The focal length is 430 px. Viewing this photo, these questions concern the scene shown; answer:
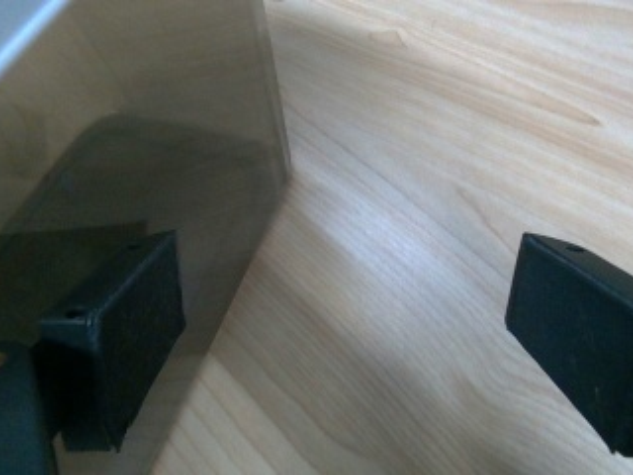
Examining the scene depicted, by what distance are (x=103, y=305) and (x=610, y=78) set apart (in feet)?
0.69

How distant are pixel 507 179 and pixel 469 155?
1.8cm

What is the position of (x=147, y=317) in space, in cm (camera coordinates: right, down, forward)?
(-3.2, 1.5, 8.0)

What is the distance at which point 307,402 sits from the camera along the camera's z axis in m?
0.14

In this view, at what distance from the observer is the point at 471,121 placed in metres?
0.18

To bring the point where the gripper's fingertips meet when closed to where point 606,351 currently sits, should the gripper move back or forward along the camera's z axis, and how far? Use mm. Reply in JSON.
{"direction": "back", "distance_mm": 43}

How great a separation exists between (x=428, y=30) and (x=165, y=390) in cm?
20.0

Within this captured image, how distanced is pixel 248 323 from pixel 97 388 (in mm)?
93

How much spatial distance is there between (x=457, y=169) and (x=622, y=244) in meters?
0.06

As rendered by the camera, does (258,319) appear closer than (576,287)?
No

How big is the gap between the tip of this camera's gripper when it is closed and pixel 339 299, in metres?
0.05

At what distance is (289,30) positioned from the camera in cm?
23.1

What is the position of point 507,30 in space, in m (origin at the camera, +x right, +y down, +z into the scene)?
(0.090, -0.098, 0.205)

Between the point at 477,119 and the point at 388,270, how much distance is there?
7.9cm

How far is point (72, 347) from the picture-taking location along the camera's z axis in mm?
63

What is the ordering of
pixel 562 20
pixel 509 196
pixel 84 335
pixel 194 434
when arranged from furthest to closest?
1. pixel 562 20
2. pixel 509 196
3. pixel 194 434
4. pixel 84 335

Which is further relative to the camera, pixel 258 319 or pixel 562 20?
pixel 562 20

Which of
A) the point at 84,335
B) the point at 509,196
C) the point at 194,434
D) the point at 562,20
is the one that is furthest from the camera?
the point at 562,20

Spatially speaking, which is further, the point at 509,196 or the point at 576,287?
the point at 509,196

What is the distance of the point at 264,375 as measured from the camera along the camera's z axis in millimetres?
147

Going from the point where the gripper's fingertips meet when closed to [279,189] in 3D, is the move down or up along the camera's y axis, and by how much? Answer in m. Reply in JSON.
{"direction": "up", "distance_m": 0.027}

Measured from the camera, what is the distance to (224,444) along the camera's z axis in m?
0.14

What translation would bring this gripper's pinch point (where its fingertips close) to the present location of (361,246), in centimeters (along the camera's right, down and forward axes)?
(1.2, -0.3, 5.1)

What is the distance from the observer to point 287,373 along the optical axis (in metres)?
0.15

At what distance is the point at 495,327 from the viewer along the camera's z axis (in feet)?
0.47

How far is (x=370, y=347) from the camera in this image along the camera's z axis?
0.14m

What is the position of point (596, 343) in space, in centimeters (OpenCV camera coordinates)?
(4.6, 1.7, 7.1)
